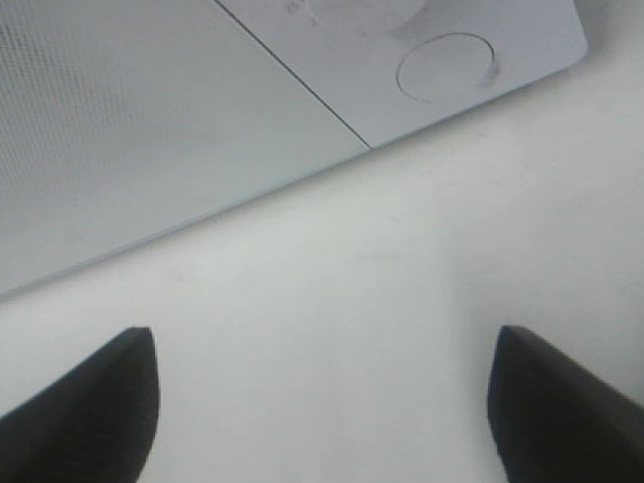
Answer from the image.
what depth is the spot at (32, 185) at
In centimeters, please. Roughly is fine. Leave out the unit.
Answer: 25
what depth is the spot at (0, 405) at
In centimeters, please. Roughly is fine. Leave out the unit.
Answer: 39
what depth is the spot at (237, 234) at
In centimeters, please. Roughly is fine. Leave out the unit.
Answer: 32
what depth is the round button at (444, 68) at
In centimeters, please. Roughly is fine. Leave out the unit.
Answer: 21
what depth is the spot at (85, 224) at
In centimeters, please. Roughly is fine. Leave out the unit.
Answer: 28
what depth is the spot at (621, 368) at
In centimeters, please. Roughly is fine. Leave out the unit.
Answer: 19
